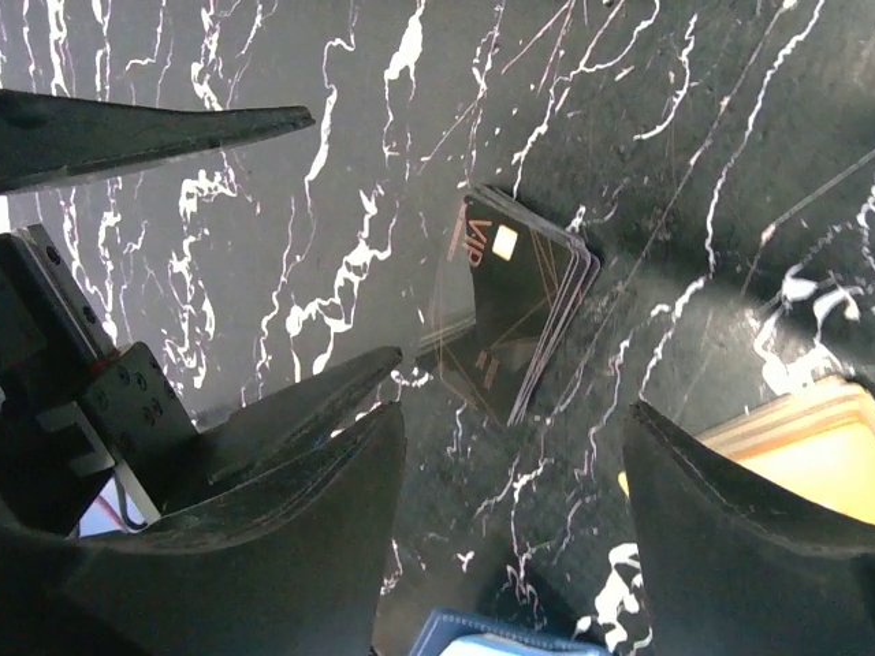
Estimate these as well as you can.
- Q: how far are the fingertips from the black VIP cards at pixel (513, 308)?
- 8.7 cm
